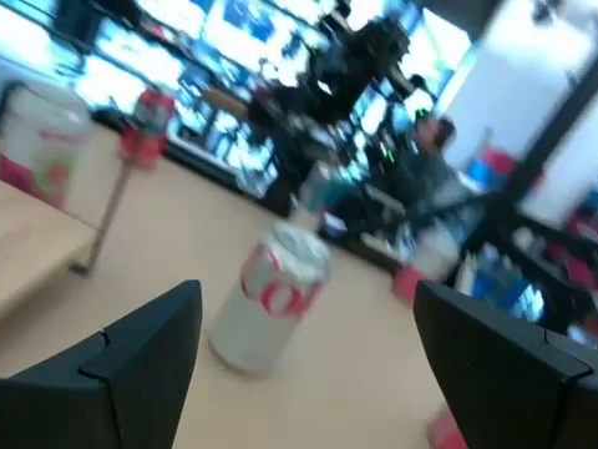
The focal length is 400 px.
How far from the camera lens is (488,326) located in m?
0.08

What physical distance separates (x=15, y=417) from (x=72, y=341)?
11.55 inches

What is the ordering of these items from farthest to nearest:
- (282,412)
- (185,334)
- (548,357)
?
(282,412) → (185,334) → (548,357)

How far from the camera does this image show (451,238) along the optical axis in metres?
0.68

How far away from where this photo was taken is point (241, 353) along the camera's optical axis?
34.4cm

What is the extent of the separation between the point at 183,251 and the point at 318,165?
324 millimetres

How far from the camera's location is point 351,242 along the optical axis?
82.2 centimetres

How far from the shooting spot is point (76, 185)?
0.49 metres

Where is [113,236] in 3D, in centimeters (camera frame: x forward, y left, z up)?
(43.8, 20.8, -1.3)

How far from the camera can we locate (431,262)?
684 mm

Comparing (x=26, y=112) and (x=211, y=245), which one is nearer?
(x=26, y=112)

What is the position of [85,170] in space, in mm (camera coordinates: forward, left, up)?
(544, 300, 76)

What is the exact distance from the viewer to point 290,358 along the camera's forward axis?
0.41 meters

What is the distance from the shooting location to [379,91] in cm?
61.5

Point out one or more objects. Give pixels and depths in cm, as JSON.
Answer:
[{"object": "silver can", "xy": [268, 303], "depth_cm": 32.8}]

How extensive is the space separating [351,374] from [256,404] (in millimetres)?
145

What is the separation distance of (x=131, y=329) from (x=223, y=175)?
0.74 m

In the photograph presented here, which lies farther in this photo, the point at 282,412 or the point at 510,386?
the point at 282,412
